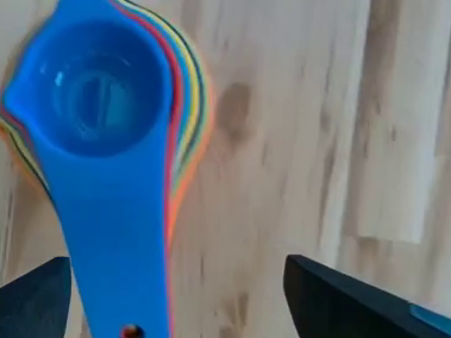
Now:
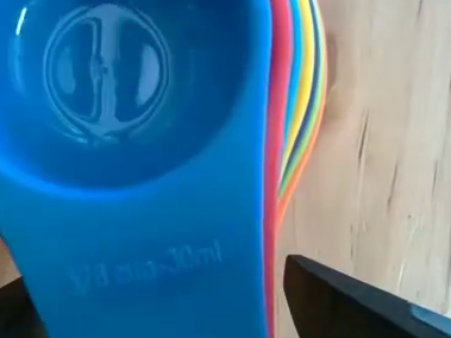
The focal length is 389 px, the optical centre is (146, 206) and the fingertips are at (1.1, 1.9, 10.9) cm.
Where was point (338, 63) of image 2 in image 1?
[250, 105]
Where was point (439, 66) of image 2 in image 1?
[313, 109]
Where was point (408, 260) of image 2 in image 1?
[291, 232]
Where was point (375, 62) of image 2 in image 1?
[273, 105]
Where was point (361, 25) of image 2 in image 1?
[265, 82]
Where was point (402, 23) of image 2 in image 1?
[292, 82]
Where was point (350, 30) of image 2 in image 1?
[259, 85]
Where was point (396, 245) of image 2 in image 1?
[284, 222]
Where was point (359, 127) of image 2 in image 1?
[263, 145]
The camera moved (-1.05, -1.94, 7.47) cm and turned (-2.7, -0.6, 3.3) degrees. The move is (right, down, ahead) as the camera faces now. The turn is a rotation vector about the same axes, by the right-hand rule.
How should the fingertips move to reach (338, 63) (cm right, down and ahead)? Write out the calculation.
In image 1: (250, 105)
Lens distortion: small
Without the rotation = (250, 105) rotated by (2.7, 0.6, -3.3) degrees = (249, 79)
Parallax in x = 249 - 338 = -89 px
Pixels from centre = 249 - 146 = 103 px
Depth = (focal length * move right - pixels from centre * move ahead) / parallax = (389 * (-1.05) - 103 * 7.47) / (-89) = (-408.45 - 769.41) / (-89) = -1177.86 / (-89) = 13.2 cm
Right of the camera = (x - centre x) * depth / focal length = (338 - 146) * 13.2 / 389 = 6.5 cm
Down from the camera = (y - centre y) * depth / focal length = (63 - 206) * 13.2 / 389 = -4.9 cm
Offset = (right, down, depth) - fingertips = (6.5, -4.9, 13.2) - (1.1, 1.9, 10.9) = (5.4, -6.8, 2.3) cm
Is that point where the fingertips would close? no
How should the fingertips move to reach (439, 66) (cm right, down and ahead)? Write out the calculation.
In image 1: (313, 109)
Lens distortion: small
Without the rotation = (313, 109) rotated by (2.7, 0.6, -3.3) degrees = (314, 79)
Parallax in x = 314 - 439 = -125 px
Pixels from centre = 314 - 146 = 168 px
Depth = (focal length * move right - pixels from centre * move ahead) / parallax = (389 * (-1.05) - 168 * 7.47) / (-125) = (-408.45 - 1254.96) / (-125) = -1663.41 / (-125) = 13.3 cm
Right of the camera: about 10.2 cm
Down from the camera: about -4.9 cm
Offset = (right, down, depth) - fingertips = (10.2, -4.9, 13.3) - (1.1, 1.9, 10.9) = (9.1, -6.8, 2.4) cm
Is that point where the fingertips would close? no
